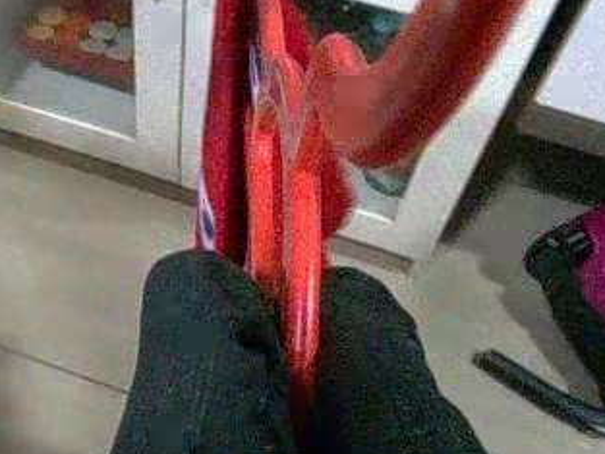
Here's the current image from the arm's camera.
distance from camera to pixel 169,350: 6.9 centimetres
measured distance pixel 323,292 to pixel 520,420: 97.2 centimetres
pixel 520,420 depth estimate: 99.3 centimetres
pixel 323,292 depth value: 8.4 centimetres
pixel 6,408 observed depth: 88.7 centimetres
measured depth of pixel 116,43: 105.5 centimetres
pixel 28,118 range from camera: 104.2 centimetres
